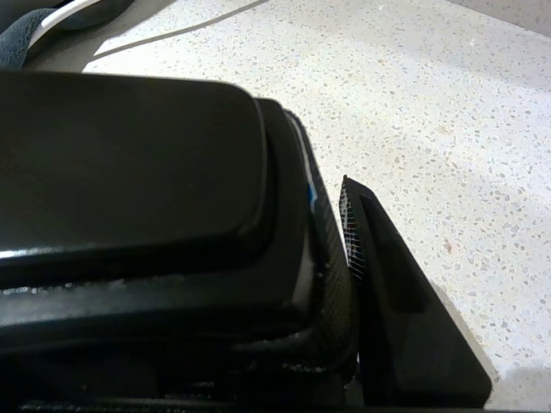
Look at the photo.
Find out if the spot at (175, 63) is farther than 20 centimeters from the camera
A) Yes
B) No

A

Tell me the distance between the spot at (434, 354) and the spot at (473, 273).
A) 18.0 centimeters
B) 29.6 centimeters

A

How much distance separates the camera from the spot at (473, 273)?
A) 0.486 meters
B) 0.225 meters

B

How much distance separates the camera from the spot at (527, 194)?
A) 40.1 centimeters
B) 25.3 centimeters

B

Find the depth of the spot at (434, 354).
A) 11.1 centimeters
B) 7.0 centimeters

B

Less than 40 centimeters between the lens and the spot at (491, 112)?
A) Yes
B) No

A

